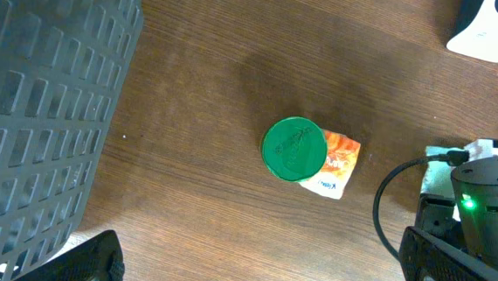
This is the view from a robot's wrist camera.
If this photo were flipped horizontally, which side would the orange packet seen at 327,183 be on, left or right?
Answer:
Left
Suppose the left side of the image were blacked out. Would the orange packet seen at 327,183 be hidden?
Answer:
No
